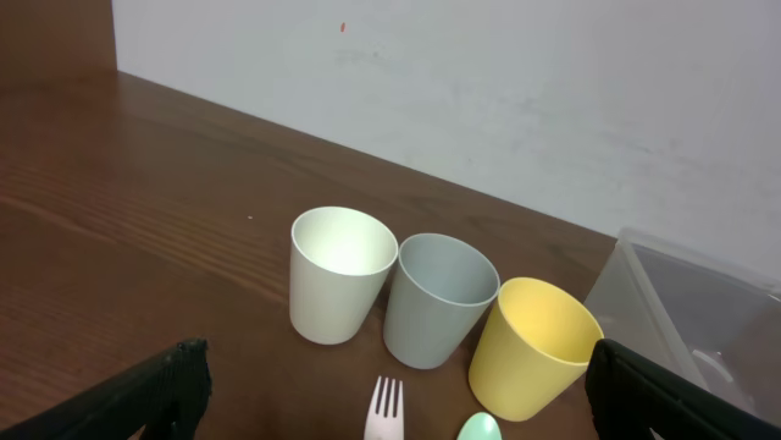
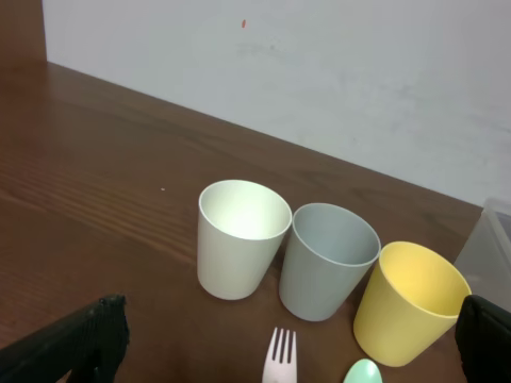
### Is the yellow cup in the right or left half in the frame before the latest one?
right

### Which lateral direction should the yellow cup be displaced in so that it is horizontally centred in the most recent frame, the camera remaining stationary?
left

